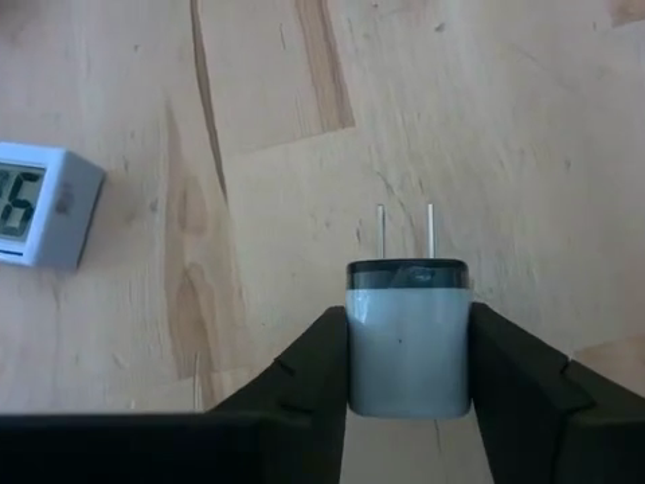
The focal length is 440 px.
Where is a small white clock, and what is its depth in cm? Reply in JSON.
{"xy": [4, 202], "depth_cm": 12.2}
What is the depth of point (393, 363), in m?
0.083
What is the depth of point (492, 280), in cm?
11.5
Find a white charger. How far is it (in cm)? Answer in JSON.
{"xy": [406, 342], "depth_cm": 8.4}
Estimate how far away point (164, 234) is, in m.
0.130
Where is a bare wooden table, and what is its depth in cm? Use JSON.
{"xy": [582, 148], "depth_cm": 12.2}
